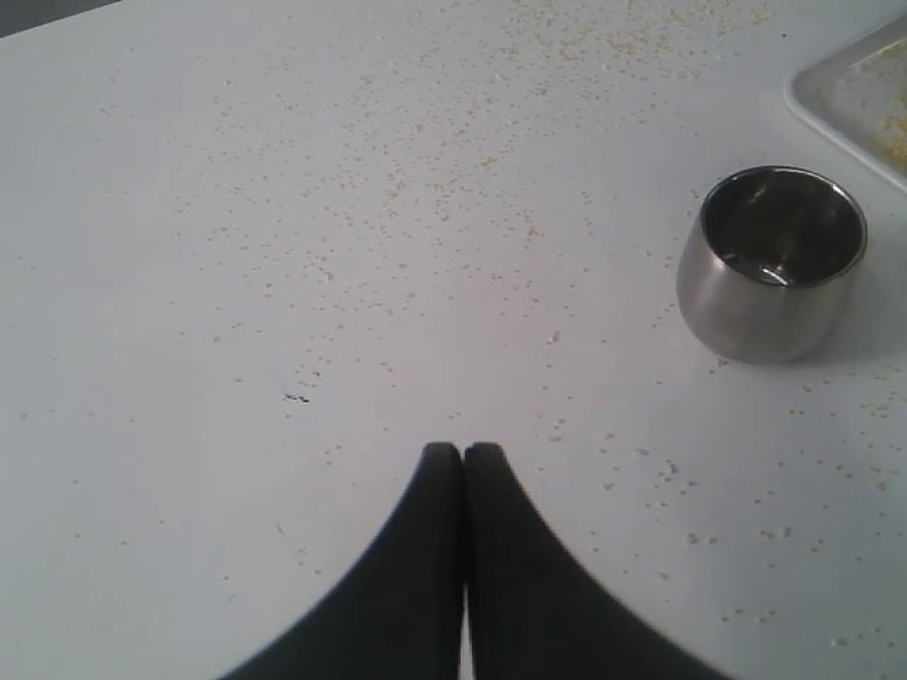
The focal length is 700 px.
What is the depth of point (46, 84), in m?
0.556
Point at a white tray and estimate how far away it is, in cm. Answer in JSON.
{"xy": [852, 95], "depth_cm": 42.8}
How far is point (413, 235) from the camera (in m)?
0.423
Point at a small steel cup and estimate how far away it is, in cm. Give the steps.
Position in the image: (775, 247)
Edge pixels: (731, 359), (806, 172)
Span in the image = sqrt((806 - 731)^2 + (359 - 172)^2) = 201 px
Real span: about 9.0 cm
Depth = focal length * real span / span in the image = 700 * 9.0 / 201 = 31.3 cm
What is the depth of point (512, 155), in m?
0.447
